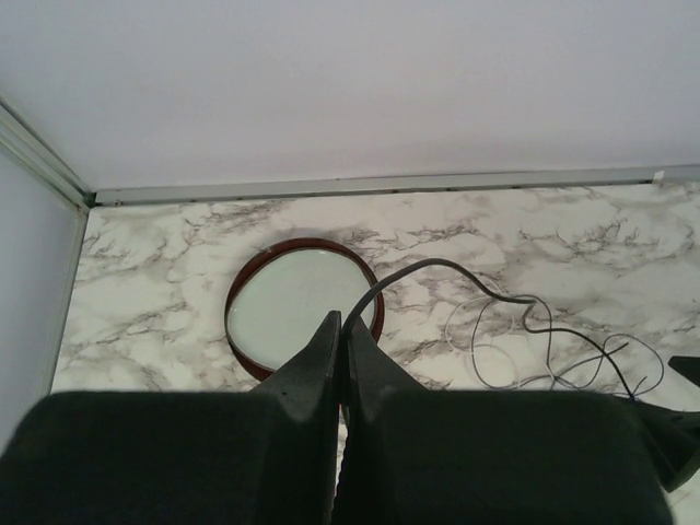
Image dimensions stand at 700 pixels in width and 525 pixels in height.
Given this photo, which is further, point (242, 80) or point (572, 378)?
point (572, 378)

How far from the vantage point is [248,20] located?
1.400 feet

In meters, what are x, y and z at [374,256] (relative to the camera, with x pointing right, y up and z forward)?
(0.035, 0.010, 0.607)

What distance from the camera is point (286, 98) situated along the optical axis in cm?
52.5

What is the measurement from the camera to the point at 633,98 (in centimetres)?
54.6

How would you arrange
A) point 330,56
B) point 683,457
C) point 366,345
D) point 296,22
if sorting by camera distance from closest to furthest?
1. point 366,345
2. point 683,457
3. point 296,22
4. point 330,56

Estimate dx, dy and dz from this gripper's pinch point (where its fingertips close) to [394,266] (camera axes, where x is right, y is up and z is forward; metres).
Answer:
(0.069, 0.015, 0.451)

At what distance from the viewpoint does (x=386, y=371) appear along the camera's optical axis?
9.1 centimetres

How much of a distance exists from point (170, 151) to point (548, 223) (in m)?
0.555

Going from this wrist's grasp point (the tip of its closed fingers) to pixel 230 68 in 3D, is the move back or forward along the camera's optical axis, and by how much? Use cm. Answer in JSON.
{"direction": "forward", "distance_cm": 33.0}

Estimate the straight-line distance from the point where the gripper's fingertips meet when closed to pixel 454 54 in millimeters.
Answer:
427

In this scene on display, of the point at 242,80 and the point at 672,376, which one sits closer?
the point at 242,80

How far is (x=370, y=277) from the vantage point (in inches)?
22.27

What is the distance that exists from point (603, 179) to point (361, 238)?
0.389m

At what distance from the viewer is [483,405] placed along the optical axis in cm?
3.3

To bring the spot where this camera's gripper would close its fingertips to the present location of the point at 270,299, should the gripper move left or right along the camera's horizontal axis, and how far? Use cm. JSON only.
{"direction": "left", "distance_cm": 9.7}

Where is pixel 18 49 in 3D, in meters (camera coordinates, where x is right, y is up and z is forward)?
(-0.351, 0.227, 0.450)

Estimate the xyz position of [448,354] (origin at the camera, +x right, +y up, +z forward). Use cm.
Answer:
(12.8, -11.7, 55.2)

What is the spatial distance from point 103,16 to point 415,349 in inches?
19.76

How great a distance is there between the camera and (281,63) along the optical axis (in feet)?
1.568

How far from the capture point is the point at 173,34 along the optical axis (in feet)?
1.437

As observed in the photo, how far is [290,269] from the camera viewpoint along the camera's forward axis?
57.3cm

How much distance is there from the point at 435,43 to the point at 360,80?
9.4cm

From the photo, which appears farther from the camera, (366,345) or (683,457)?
(683,457)

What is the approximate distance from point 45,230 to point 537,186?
0.727 metres

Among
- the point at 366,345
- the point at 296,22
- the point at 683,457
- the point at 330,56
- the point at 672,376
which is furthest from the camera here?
the point at 672,376

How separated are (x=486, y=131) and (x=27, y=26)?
1.775 feet
